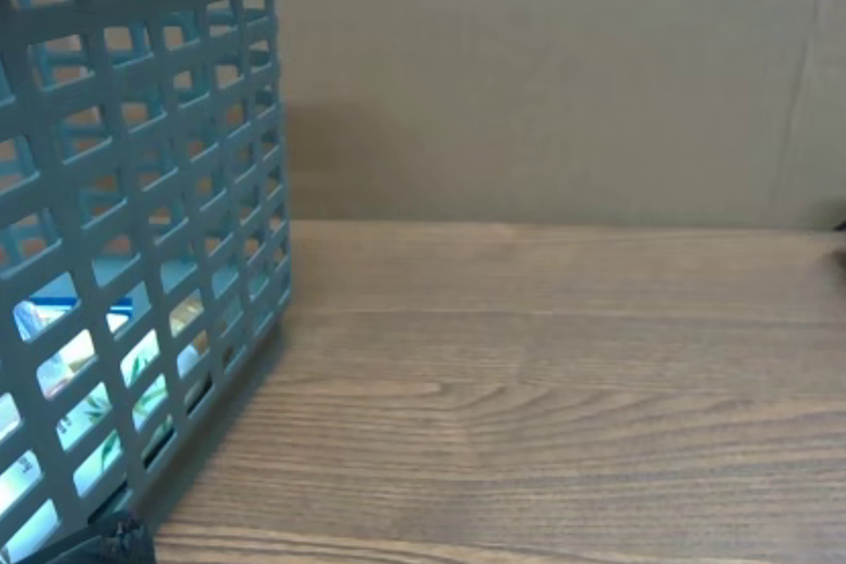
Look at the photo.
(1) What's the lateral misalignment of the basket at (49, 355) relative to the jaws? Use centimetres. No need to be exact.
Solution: 14cm left or so.
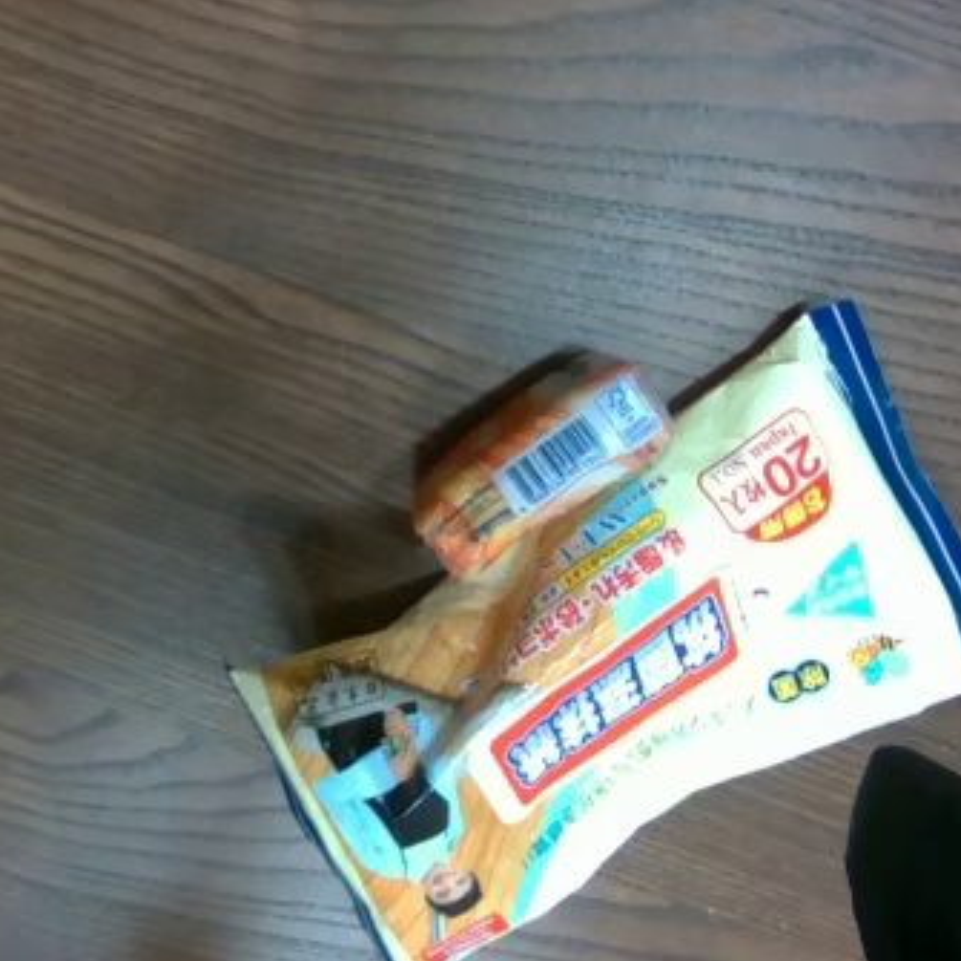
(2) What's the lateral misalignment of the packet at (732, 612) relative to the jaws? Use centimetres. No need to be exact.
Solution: 12cm right or so.
